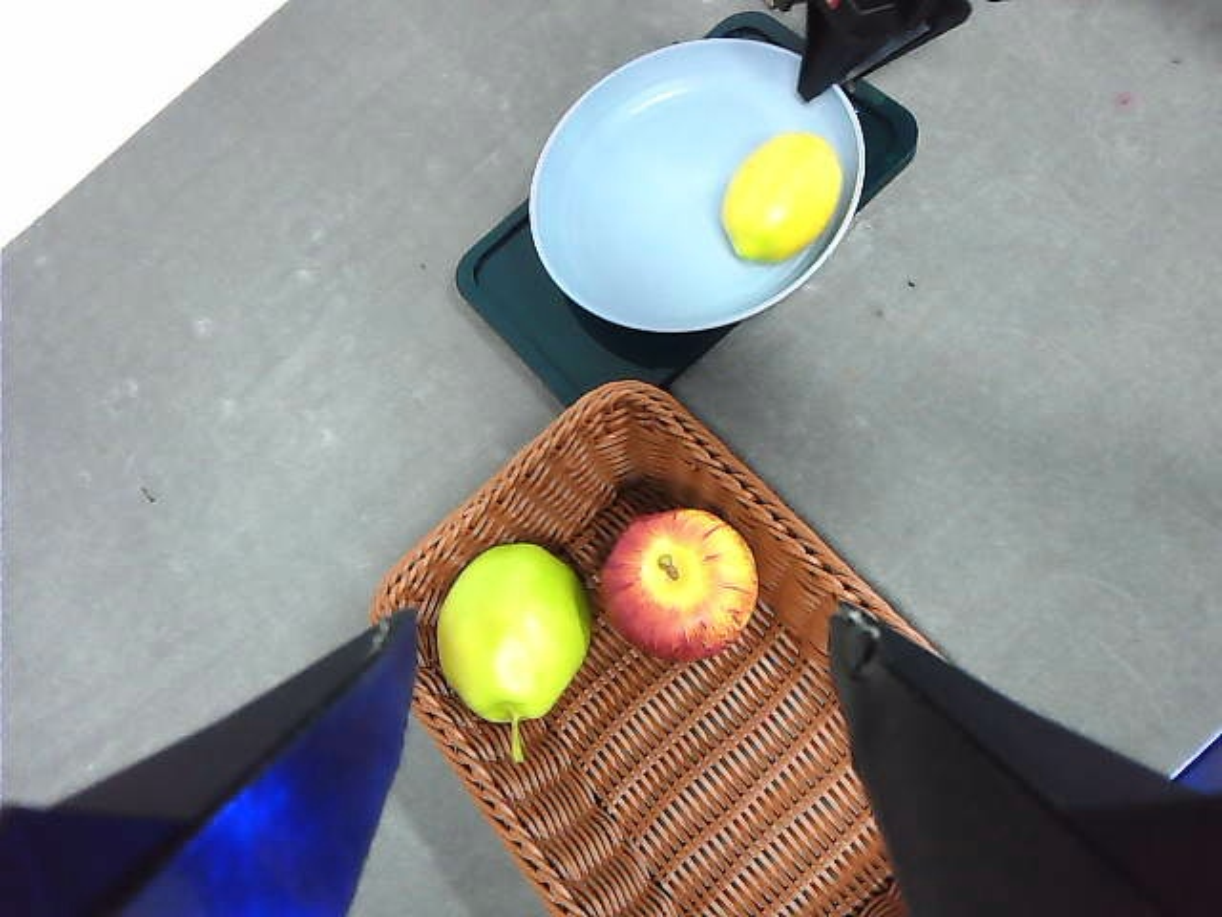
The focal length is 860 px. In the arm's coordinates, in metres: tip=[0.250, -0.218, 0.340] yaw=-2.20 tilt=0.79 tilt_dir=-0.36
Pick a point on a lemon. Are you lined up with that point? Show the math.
Lemon: at (783, 195)
Spot straight below the gripper: (802, 761)
Error right in the image ≈ 0.018 m (measured parallel to the ground, though from here the point appears left of the landing spot)
Error up in the image ≈ 0.296 m
Image right, in the arm's axes = (cos(yaw), sin(yaw)) = (cos(-2.20), sin(-2.20)) = (-0.589, -0.808)
Image up, in the arm's axes = (-sin(yaw), cos(yaw)) = (0.808, -0.589)
Move = error right × image right + error up × image up = 0.018 × (-0.589, -0.808) + 0.296 × (0.808, -0.589) = (0.229, -0.189) m
Target = tip + move = (0.250, -0.218) + (0.229, -0.189) = (0.479, -0.407) m
Length of the move = √(0.229² + (-0.189)²) = 0.297 m
Lined up (within 0.02 m)? 0.297 ≥ 0.02, so no
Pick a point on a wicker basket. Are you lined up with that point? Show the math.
Wicker basket: at (764, 803)
Spot straight below the gripper: (802, 761)
Error right in the image ≈ -0.020 m
Error up in the image ≈ -0.018 m
Image right, in the arm's axes = (cos(yaw), sin(yaw)) = (cos(-2.20), sin(-2.20)) = (-0.589, -0.808)
Image up, in the arm's axes = (-sin(yaw), cos(yaw)) = (0.808, -0.589)
Move = error right × image right + error up × image up = -0.020 × (-0.589, -0.808) + (-0.018) × (0.808, -0.589) = (-0.003, 0.027) m
Target = tip + move = (0.250, -0.218) + (-0.003, 0.027) = (0.247, -0.191) m
Length of the move = √((-0.003)² + 0.027²) = 0.027 m
Lined up (within 0.02 m)? 0.027 ≥ 0.02, so no
